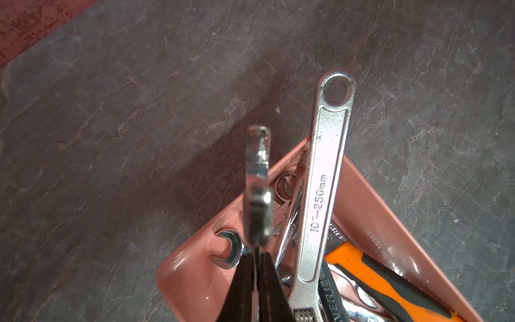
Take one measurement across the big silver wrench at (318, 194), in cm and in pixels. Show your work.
Physical span: about 2.3 cm
Opposite edges: (303, 193), (334, 197)
Span in the image = sqrt((334 - 303)^2 + (197 - 193)^2) = 31 px
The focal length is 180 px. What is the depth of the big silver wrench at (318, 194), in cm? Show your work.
Depth = focal length * physical span / span in the image = 180 * 2.3 / 31 = 13.4 cm
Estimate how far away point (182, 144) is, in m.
0.22
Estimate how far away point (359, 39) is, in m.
0.26
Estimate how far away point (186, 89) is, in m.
0.23
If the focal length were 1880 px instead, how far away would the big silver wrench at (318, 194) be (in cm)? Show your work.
Depth = focal length * physical span / span in the image = 1880 * 2.3 / 31 = 139.5 cm
